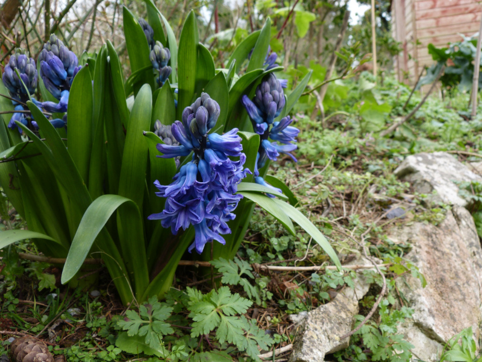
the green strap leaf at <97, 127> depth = 476 mm.
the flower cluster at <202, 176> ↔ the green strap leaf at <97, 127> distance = 142 mm.
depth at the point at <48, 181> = 520 mm.
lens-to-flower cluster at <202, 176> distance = 407 mm.
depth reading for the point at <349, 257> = 683 mm.
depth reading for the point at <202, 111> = 397 mm.
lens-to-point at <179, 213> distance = 425 mm.
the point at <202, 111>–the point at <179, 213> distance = 96 mm.
